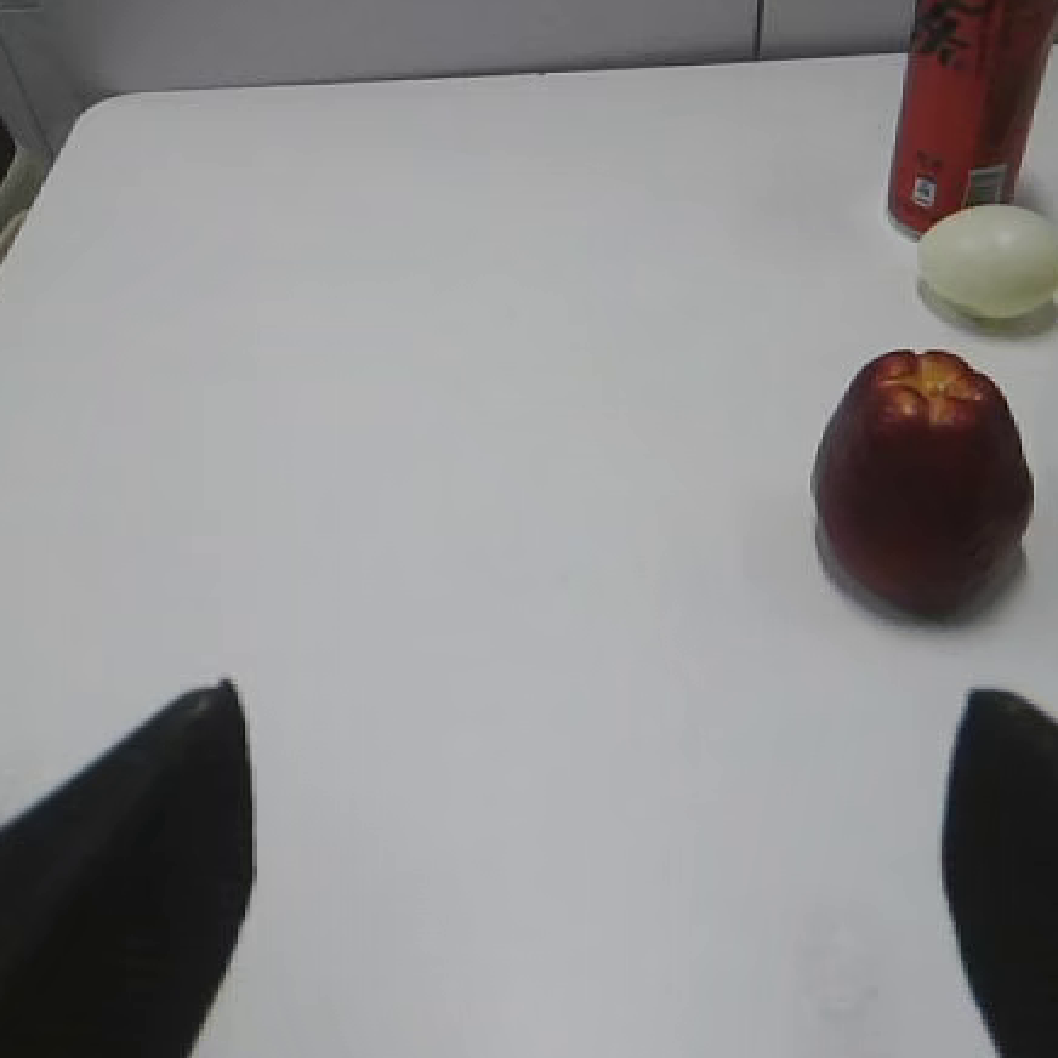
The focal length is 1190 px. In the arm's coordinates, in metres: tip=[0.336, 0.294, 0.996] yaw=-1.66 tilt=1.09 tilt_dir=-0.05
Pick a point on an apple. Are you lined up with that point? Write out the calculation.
Apple: pixel (923, 479)
Going straight down, the gripper lands: below the image
Gap right in the image ≈ 0.097 m
Gap up in the image ≈ 0.189 m
Image right, in the arm's axes = (cos(yaw), sin(yaw)) = (cos(-1.66), sin(-1.66)) = (-0.089, -0.996)
Image up, in the arm's axes = (-sin(yaw), cos(yaw)) = (0.996, -0.089)
Move = gap right × image right + gap up × image up = 0.097 × (-0.089, -0.996) + 0.189 × (0.996, -0.089) = (0.180, -0.113) m
Target = tip + move = (0.336, 0.294) + (0.180, -0.113) = (0.516, 0.181) m
Distance to move = √(0.180² + (-0.113)²) = 0.213 m
Lined up (within 0.02 m)? 0.213 ≥ 0.02, so no
